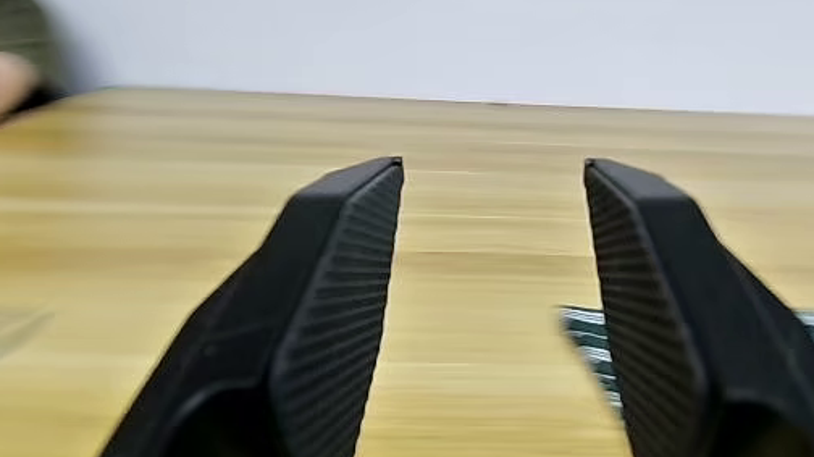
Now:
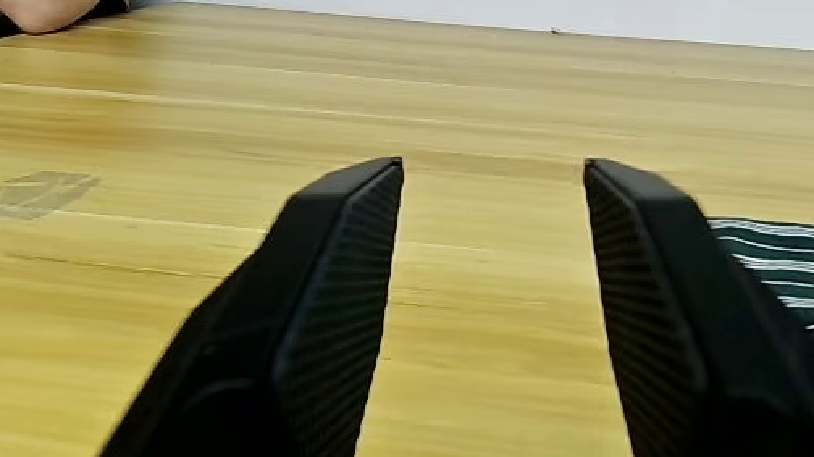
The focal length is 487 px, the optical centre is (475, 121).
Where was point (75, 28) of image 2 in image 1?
[1, 125]
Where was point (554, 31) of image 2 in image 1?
[498, 103]
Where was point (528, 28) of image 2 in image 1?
[475, 100]
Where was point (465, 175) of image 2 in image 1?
[433, 277]
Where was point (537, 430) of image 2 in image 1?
out of view
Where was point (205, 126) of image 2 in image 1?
[156, 242]
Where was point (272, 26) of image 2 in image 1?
[216, 111]
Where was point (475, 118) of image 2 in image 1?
[436, 209]
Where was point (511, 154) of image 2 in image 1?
[474, 248]
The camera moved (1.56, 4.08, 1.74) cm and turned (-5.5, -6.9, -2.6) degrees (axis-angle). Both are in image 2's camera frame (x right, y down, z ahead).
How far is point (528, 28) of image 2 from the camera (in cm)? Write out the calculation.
Same point in image 1: (475, 100)
Lens distortion: small
Without the rotation = (475, 100) rotated by (5.5, 6.9, 2.6) degrees = (536, 54)
Disparity in y = 54 − 28 = 26 px
Pixels from centre = 54 − 121 = -67 px
Depth = (focal length × move down − pixels from centre × move ahead) / disparity = (487 × 4.08 − (-67) × 1.74) / 26 = (1986.96 − (-116.58)) / 26 = 2103.54 / 26 = 80.9 cm
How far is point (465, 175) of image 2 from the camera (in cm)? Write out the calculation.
Same point in image 1: (433, 277)
Lens distortion: small
Without the rotation = (433, 277) rotated by (5.5, 6.9, 2.6) degrees = (486, 226)
Disparity in y = 226 − 175 = 51 px
Pixels from centre = 226 − 121 = 105 px
Depth = (focal length × move down − pixels from centre × move ahead) / disparity = (487 × 4.08 − 105 × 1.74) / 51 = (1986.96 − 182.7) / 51 = 1804.26 / 51 = 35.4 cm
